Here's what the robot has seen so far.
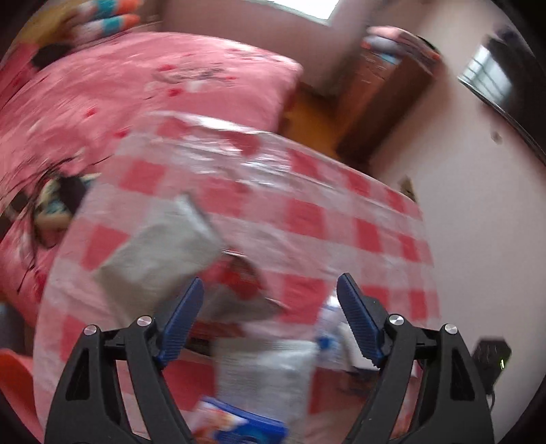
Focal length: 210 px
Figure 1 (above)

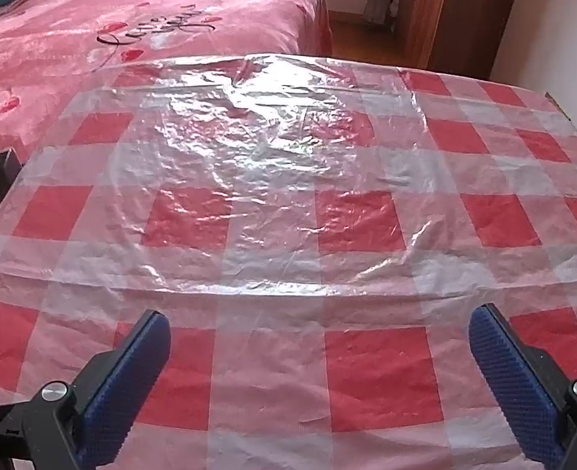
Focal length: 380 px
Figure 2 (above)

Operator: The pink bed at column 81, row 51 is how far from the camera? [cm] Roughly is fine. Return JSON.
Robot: {"value_cm": 67}
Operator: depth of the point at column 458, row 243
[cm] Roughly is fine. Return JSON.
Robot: {"value_cm": 23}
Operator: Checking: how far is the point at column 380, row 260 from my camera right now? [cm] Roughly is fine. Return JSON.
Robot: {"value_cm": 22}
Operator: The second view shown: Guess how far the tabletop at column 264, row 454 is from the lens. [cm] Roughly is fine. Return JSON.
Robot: {"value_cm": 15}
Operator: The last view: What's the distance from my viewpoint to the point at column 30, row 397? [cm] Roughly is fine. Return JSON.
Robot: {"value_cm": 15}
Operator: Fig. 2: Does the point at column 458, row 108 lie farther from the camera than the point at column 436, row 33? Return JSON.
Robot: {"value": false}
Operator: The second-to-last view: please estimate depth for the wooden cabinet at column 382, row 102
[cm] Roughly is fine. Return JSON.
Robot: {"value_cm": 109}
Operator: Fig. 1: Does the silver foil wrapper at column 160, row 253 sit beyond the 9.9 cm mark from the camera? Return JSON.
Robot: {"value": true}
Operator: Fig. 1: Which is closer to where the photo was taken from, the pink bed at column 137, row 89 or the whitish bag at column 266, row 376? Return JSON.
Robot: {"value": "whitish bag"}
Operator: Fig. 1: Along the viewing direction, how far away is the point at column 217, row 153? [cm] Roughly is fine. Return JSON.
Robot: {"value_cm": 29}
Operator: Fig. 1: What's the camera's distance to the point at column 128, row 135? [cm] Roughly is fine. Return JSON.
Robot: {"value_cm": 26}
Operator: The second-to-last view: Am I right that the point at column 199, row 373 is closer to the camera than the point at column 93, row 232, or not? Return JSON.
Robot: {"value": true}
